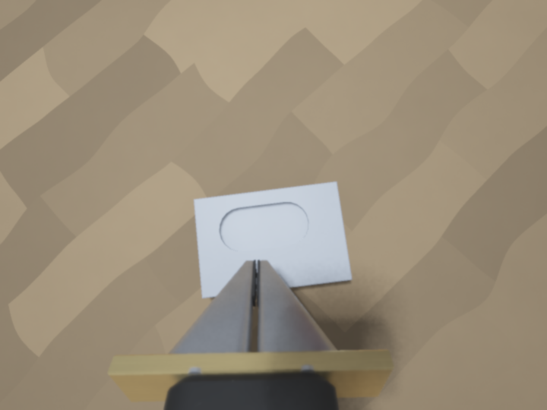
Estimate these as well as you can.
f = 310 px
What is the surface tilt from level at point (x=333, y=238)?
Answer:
0 degrees
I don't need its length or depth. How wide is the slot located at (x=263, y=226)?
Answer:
1.0 inches
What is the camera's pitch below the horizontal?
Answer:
81 degrees
